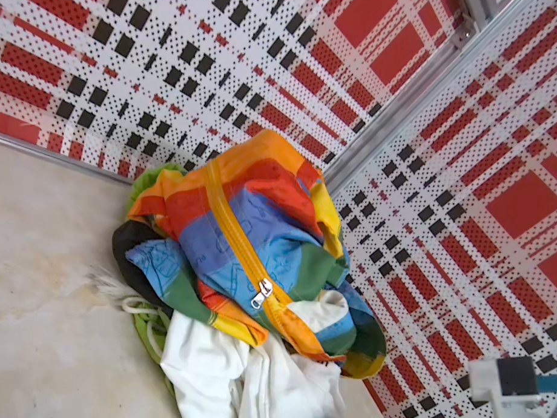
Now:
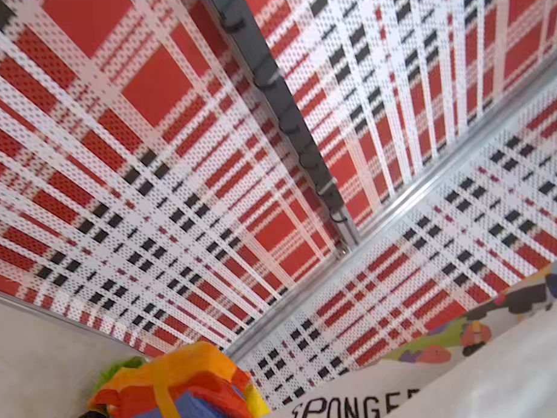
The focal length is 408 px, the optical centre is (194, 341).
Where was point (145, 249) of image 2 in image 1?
[186, 62]
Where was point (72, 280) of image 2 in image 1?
[100, 118]
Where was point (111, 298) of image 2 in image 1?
[151, 140]
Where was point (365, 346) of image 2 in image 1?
[490, 171]
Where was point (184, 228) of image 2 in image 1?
[235, 20]
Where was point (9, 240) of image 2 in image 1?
[11, 65]
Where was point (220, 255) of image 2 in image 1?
[287, 60]
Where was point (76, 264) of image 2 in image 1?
[101, 93]
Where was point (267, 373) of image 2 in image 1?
[350, 223]
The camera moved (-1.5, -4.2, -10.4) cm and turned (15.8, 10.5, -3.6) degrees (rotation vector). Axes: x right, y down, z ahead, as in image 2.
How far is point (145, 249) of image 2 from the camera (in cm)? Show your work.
In image 1: (186, 62)
Lens distortion: small, but non-square pixels can throw off triangulation
Depth by eye ~ 71.2 cm
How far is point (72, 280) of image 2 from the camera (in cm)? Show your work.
In image 1: (100, 118)
Lens distortion: small, but non-square pixels can throw off triangulation
Depth by eye ~ 69.4 cm
